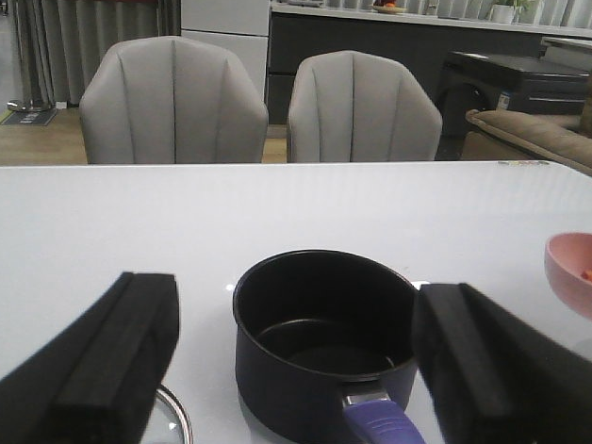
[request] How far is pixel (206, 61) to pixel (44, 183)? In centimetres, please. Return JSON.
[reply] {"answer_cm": 65.4}
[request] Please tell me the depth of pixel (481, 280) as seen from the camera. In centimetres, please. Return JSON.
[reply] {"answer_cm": 60.8}
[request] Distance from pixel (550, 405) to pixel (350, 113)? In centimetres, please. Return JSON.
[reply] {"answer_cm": 136.8}
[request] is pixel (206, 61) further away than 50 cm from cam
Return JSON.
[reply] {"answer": true}
